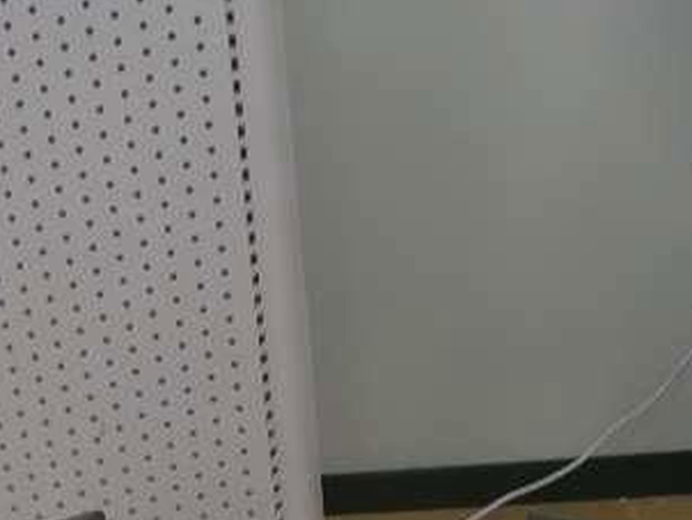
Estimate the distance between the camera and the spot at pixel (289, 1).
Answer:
Roughly 106.2 cm.
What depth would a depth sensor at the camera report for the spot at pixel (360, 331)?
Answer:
Roughly 115.0 cm.
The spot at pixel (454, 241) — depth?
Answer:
Roughly 112.9 cm.
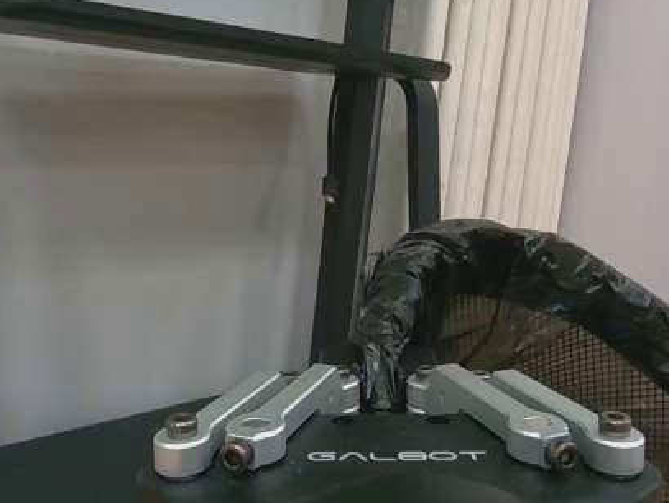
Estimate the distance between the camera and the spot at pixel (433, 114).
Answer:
Roughly 79.0 cm.
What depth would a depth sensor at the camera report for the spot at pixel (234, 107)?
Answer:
Roughly 89.5 cm.
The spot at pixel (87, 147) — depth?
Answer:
Roughly 79.1 cm.
